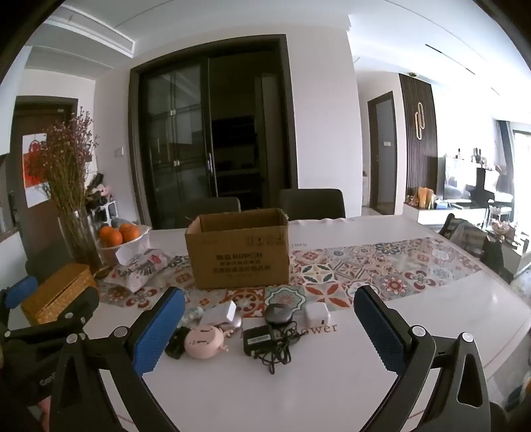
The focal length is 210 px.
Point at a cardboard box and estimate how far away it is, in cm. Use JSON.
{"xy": [233, 249], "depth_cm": 44.3}
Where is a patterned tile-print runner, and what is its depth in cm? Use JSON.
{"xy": [406, 267], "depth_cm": 48.2}
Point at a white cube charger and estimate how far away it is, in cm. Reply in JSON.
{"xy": [316, 312], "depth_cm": 34.7}
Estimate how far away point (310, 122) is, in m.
1.509
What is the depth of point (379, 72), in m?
2.077
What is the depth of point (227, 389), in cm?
23.1
